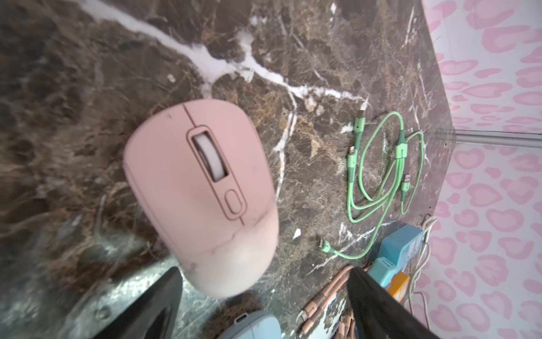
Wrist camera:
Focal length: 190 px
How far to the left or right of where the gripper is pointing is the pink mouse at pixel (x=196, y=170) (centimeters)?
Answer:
I'd say 2.7 centimeters to the left.
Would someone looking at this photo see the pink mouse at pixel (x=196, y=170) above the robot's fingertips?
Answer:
Yes.
